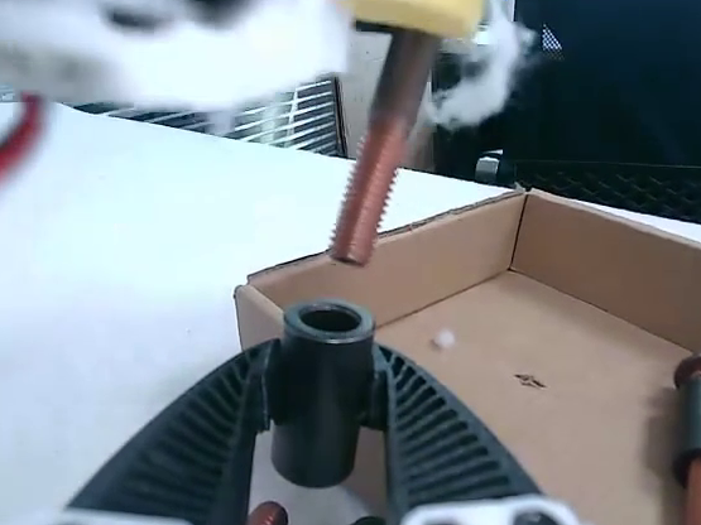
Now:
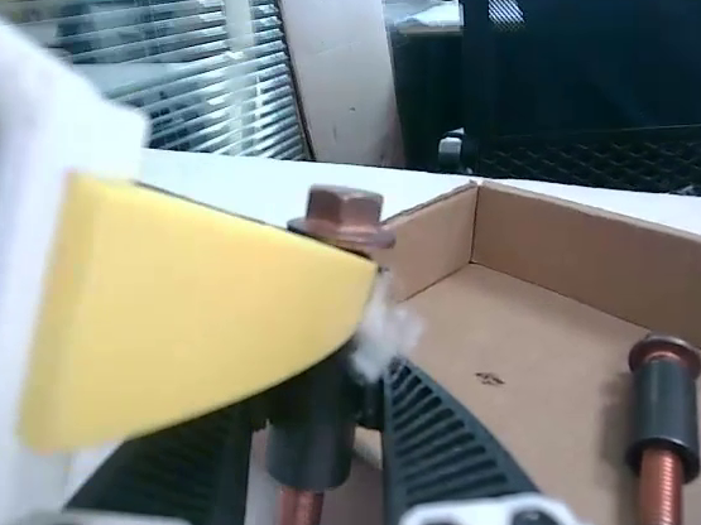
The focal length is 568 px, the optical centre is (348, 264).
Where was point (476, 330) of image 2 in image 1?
[516, 334]
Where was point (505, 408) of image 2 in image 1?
[546, 410]
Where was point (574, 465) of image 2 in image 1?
[616, 471]
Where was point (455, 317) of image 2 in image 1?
[494, 320]
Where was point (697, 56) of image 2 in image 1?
out of view
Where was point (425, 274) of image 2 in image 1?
[465, 276]
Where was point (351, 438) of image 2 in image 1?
on the gripper
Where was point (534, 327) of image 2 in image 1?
[576, 337]
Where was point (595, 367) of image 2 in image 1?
[638, 380]
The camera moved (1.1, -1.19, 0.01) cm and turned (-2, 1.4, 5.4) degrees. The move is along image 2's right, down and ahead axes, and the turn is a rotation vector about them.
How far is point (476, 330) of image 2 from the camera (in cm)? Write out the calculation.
Match in image 1: (516, 334)
Lens distortion: small
Corrected for the turn = (516, 334) rotated by (2, -1.4, -5.4) degrees = (505, 298)
Disparity in y = 298 - 330 = -32 px
Pixels from centre = 298 - 264 = 34 px
Depth = (focal length * move down - pixels from centre * move ahead) / disparity = (568 * (-1.19) - 34 * 0.01) / (-32) = (-675.92 - 0.34) / (-32) = -676.26 / (-32) = 21.1 cm
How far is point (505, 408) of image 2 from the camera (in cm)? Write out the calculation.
Match in image 1: (546, 410)
Lens distortion: small
Corrected for the turn = (546, 410) rotated by (2, -1.4, -5.4) degrees = (541, 370)
Disparity in y = 370 - 408 = -38 px
Pixels from centre = 370 - 264 = 106 px
Depth = (focal length * move down - pixels from centre * move ahead) / disparity = (568 * (-1.19) - 106 * 0.01) / (-38) = (-675.92 - 1.06) / (-38) = -676.98 / (-38) = 17.8 cm
